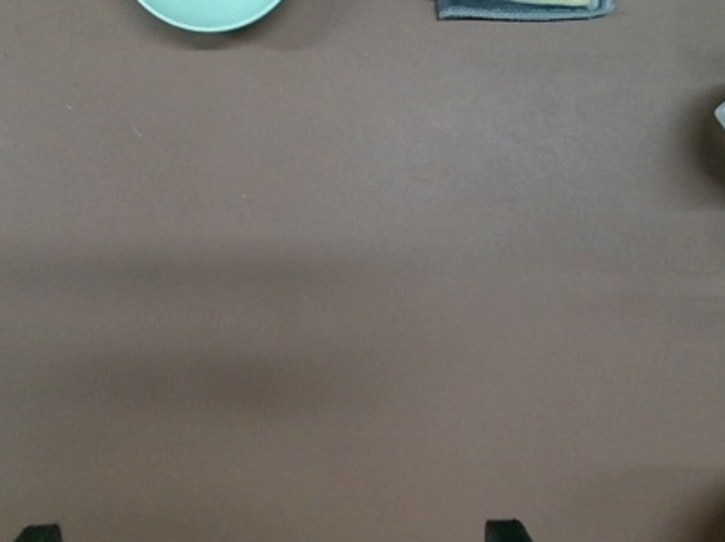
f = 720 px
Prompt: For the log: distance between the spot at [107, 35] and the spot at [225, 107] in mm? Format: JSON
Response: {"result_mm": 106}

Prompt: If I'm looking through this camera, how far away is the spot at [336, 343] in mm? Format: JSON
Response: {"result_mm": 553}

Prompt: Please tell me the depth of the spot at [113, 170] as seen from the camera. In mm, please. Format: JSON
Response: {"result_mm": 542}

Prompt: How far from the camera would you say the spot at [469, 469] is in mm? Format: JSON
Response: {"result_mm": 562}

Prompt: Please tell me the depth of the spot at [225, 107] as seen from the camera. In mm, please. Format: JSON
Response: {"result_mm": 535}

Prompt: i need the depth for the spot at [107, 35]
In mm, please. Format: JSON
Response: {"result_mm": 531}

